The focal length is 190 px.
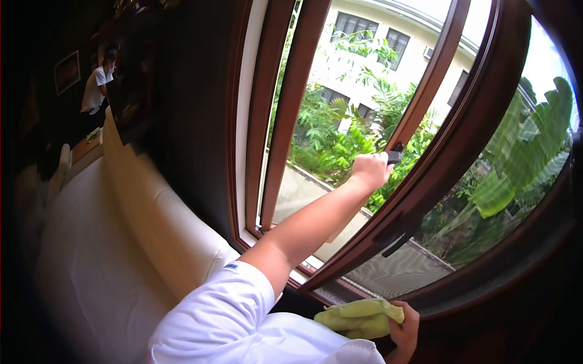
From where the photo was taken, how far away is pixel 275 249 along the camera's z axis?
0.264 metres

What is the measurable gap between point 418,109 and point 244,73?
0.409 metres

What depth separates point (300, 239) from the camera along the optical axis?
28.0 cm

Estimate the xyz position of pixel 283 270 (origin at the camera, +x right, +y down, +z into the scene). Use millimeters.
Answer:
(-27, 144, 255)

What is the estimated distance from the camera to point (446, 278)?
366 millimetres

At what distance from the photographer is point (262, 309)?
7.57 inches

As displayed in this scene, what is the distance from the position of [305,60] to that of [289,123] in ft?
0.511

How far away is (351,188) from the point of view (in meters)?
0.365

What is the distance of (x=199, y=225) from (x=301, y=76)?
1.537 feet

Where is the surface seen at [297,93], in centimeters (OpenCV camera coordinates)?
(-0.7, -17.9, 38.5)

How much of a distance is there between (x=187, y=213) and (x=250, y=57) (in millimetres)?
451

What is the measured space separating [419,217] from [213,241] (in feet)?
1.649

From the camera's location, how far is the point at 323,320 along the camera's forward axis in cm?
43.7

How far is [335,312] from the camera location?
0.432 m

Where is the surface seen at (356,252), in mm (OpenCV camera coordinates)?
(112, 156, 340)

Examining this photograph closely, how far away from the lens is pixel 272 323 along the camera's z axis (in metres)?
0.207

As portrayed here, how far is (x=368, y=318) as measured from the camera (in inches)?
12.30
